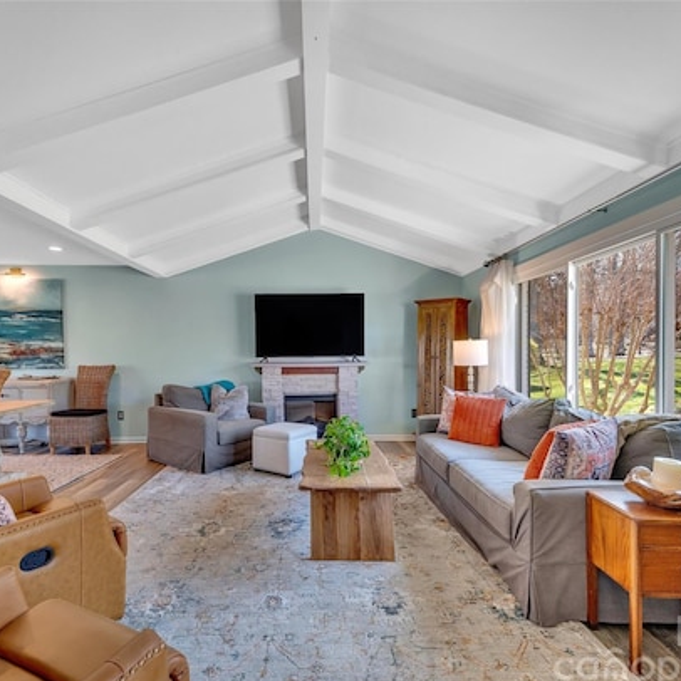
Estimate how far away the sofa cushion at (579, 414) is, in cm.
294.9
